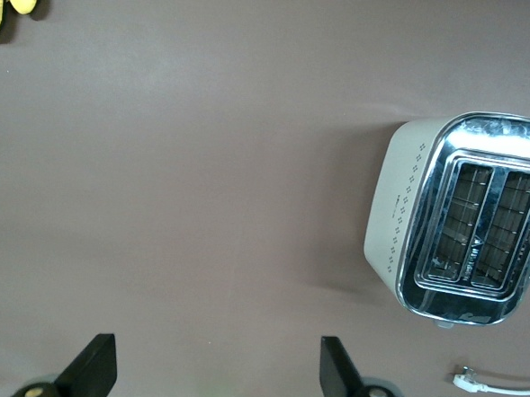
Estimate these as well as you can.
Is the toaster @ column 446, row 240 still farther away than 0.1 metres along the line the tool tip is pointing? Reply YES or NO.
YES
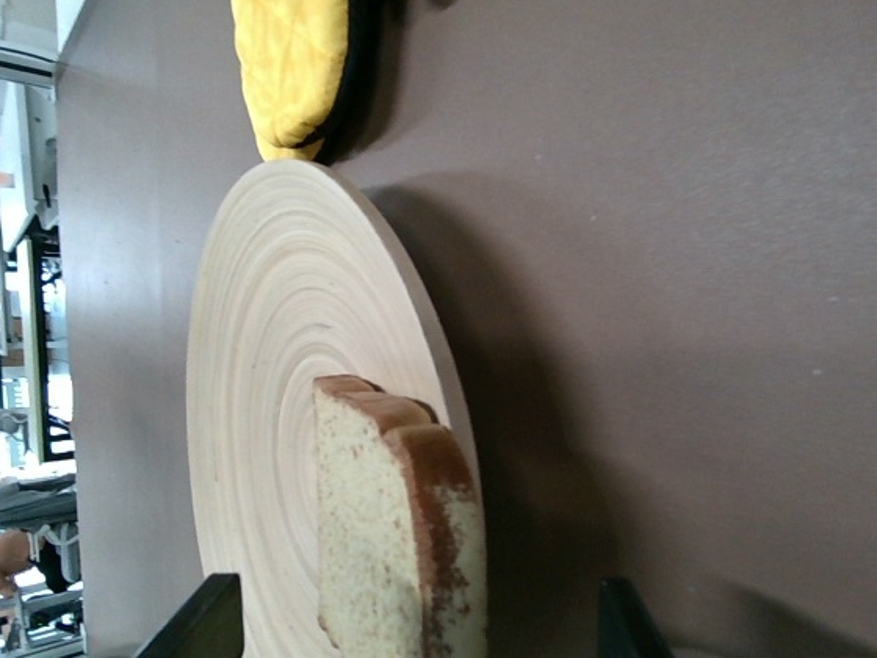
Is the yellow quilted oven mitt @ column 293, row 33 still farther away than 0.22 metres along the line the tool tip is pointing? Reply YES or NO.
NO
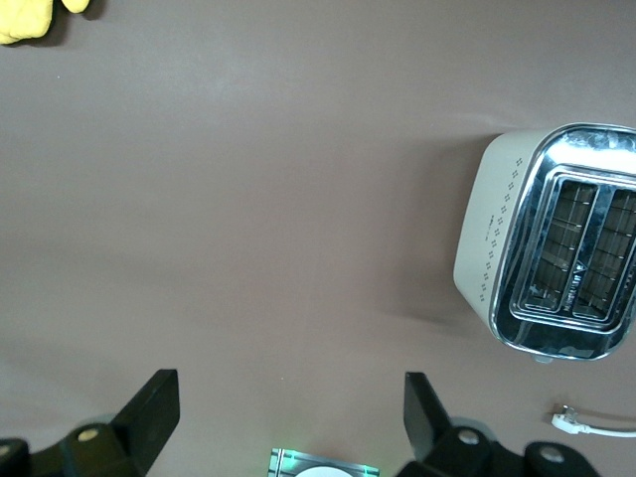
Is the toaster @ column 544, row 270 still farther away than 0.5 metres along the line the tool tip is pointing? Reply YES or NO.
NO
